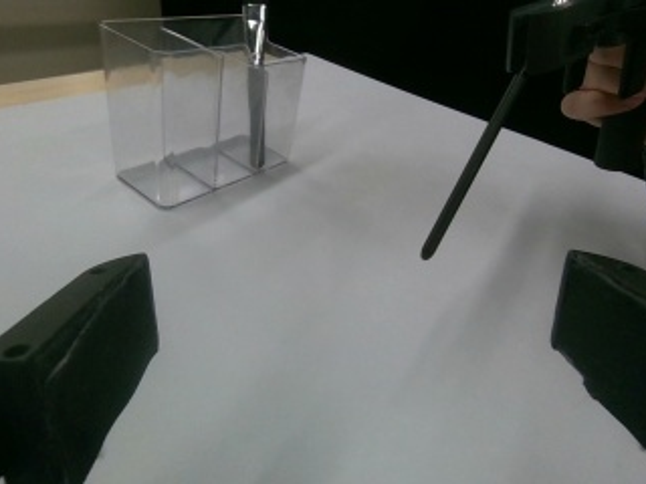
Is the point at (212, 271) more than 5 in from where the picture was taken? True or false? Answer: True.
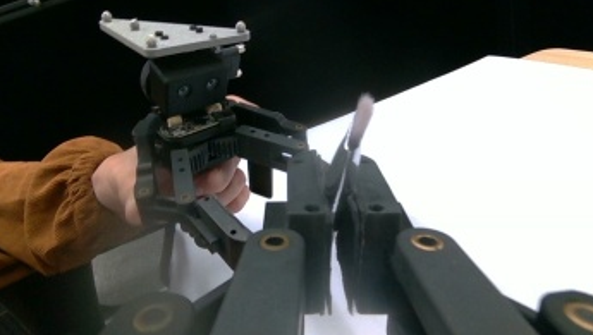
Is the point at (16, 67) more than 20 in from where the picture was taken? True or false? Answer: True.
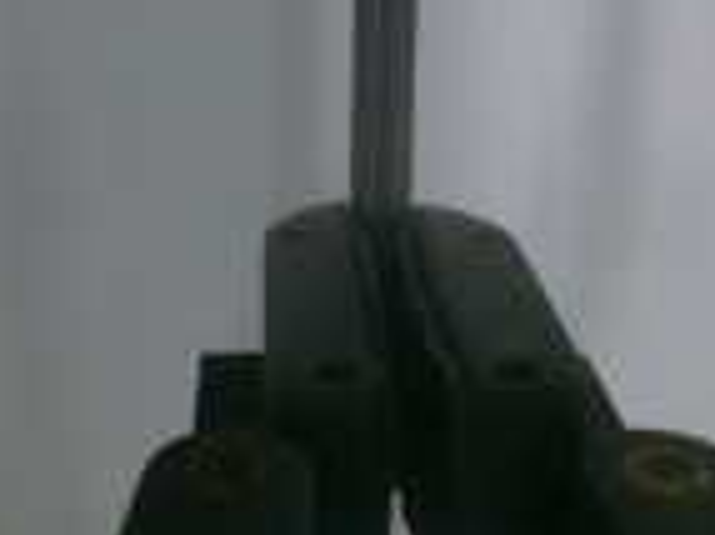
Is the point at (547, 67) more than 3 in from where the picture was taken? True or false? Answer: True.
